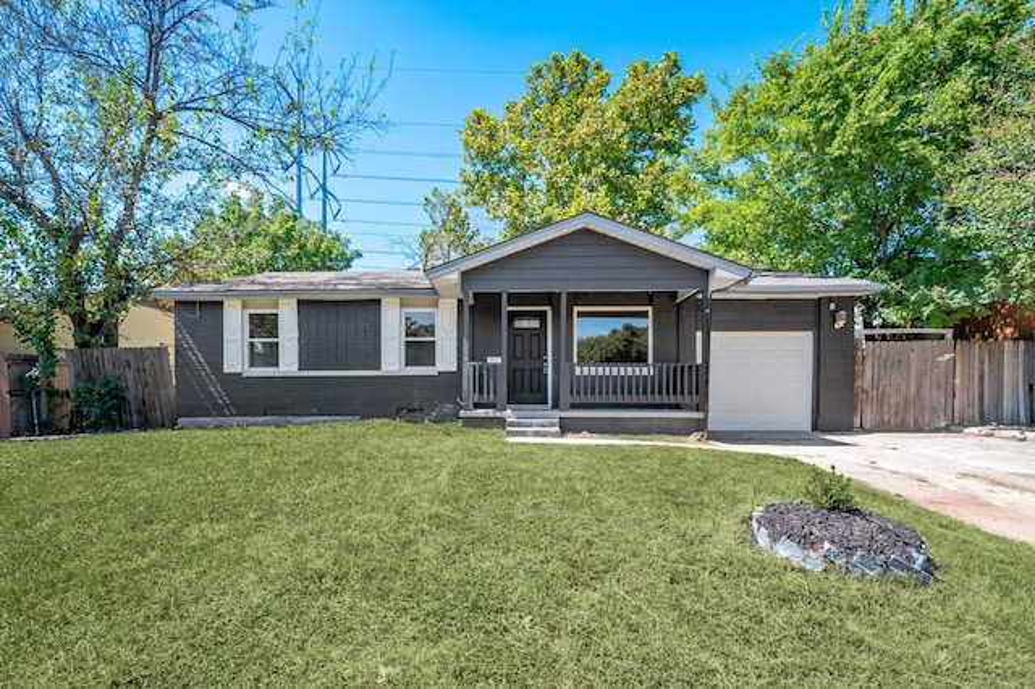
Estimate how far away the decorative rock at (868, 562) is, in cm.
299.0
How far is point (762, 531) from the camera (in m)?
3.459
